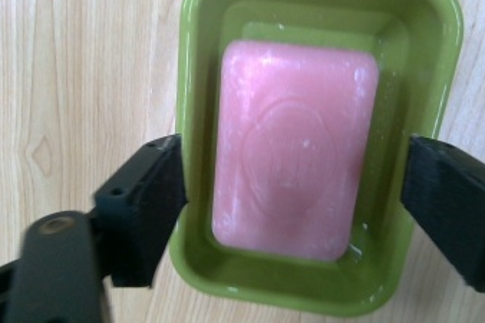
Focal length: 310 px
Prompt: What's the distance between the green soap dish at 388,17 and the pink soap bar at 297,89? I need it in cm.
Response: 4.7 cm.

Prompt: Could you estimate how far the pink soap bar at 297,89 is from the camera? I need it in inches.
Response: 4.2 in.

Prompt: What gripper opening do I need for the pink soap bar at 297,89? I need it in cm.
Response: 5.3 cm.

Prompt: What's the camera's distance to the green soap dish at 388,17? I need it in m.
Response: 0.117 m.

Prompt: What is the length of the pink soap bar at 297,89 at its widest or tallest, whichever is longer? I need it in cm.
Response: 7.7 cm.

